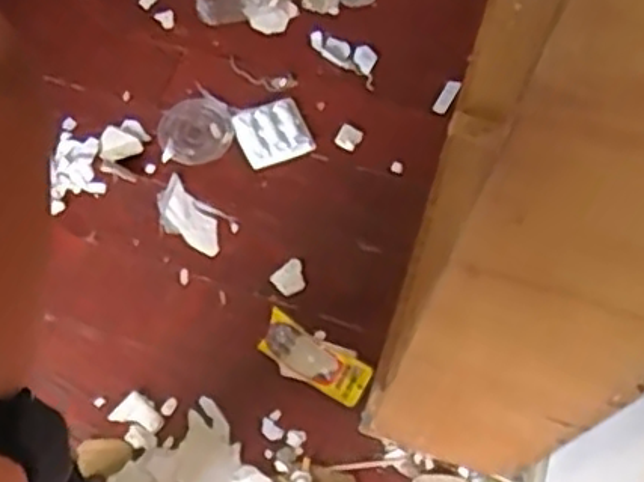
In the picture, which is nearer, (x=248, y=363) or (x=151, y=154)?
(x=248, y=363)

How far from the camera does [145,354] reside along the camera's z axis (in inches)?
54.19

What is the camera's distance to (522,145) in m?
0.54

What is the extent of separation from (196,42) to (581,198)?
1197 mm

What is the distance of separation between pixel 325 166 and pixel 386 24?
1.058 feet

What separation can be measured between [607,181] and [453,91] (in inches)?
42.01

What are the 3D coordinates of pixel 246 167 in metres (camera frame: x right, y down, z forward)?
(-0.137, -0.133, 1.517)

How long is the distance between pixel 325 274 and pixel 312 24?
1.684ft

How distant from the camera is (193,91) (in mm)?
1586

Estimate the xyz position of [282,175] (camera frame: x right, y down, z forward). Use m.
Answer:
(-0.071, -0.119, 1.519)

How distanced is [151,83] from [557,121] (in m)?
1.21

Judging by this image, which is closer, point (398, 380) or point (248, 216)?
point (398, 380)

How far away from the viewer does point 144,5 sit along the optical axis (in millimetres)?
1651

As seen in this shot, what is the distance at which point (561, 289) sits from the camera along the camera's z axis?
0.69 m

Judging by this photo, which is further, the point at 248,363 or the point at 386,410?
the point at 248,363

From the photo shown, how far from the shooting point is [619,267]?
622 millimetres

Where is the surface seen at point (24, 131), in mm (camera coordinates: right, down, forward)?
(-133, -49, 366)

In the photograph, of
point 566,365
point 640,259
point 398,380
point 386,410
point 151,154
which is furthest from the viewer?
point 151,154

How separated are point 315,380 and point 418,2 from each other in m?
0.78

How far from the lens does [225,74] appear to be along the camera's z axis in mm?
1584

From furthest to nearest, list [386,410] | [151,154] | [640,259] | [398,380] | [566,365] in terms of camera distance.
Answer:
[151,154] > [386,410] > [398,380] > [566,365] > [640,259]

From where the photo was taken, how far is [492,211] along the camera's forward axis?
2.022 feet

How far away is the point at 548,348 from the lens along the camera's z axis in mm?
784
